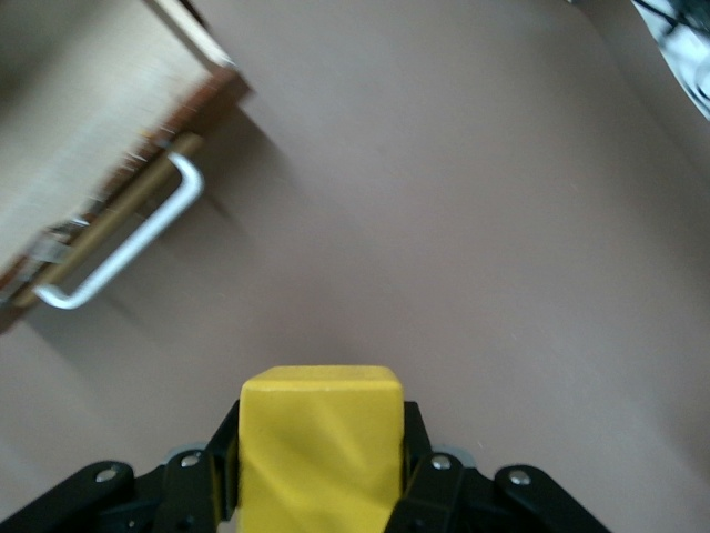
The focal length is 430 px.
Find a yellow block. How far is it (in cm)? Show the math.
Location: (322, 428)
Endpoints: (240, 449), (401, 449)
Apparent span = 401 − 240 = 161 px
Actual span ≈ 4.9 cm
Distance = focal length × actual span ÷ apparent span = 430 × 4.9 ÷ 161 = 13.1 cm
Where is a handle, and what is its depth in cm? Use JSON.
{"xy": [189, 191], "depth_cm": 34.9}
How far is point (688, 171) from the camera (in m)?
0.498
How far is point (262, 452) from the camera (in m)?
0.129
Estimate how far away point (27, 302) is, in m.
0.347
